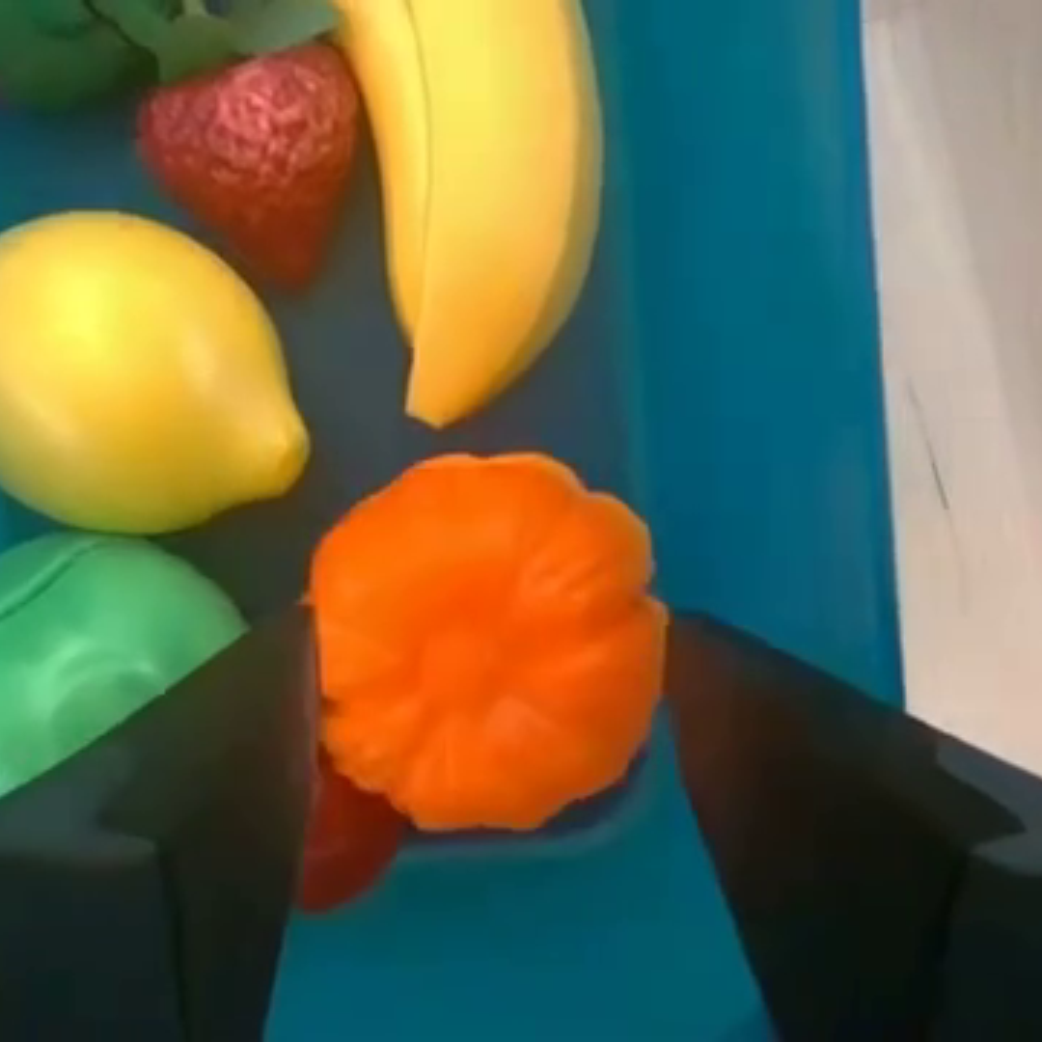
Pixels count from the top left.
Suppose the picture is drawn on a screen starting at its bottom row. Which shows up first, the lemon or the banana?
Answer:
The lemon
Mirror this picture across its vertical midline: is the strawberry seen at (256, 146) now right or left of centre?
Answer:
Right
If the lemon and the banana were swept leftward together in the camera's view, which of the banana or the lemon would be at the back, liable to be bumped from behind?
Answer:
The banana
Scanning upward from the bottom edge of the image, which of the lemon or the orange seen at (484, 583) do you hit last?
Answer:
The lemon
Moving the lemon which way, left or right, would make it less off-centre in the picture?
Answer:
Right
Drawing a vertical divider line midway between the banana and the strawberry seen at (256, 146), which side of it is the strawberry seen at (256, 146) on, left or right?
Answer:
Left
